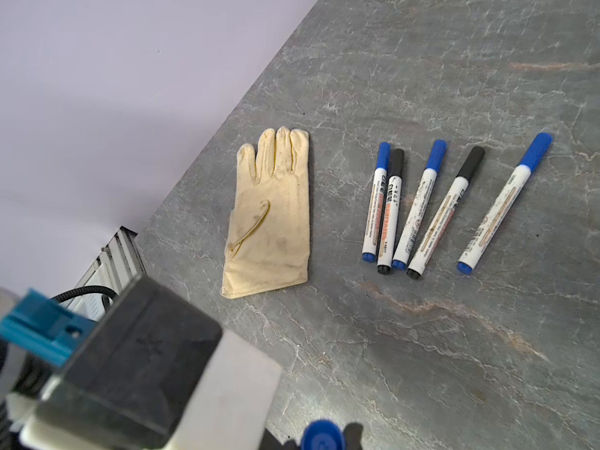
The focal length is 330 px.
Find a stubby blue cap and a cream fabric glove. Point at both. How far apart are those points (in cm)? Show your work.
Stubby blue cap: at (383, 146), depth: about 38.6 cm
Cream fabric glove: at (268, 232), depth: about 44.2 cm
Gap in the image plane: about 16.7 cm
Depth gap = 44.2 - 38.6 = 5.6 cm
Distance = sqrt(gap in the image plane^2 + depth gap^2) = sqrt(16.7^2 + 5.6^2) = 17.6 cm
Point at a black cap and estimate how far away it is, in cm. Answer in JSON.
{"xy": [475, 156], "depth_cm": 32.5}
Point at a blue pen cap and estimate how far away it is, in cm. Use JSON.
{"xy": [439, 148], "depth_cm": 34.9}
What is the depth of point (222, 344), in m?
0.08
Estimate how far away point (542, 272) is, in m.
0.27
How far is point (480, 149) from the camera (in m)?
0.33
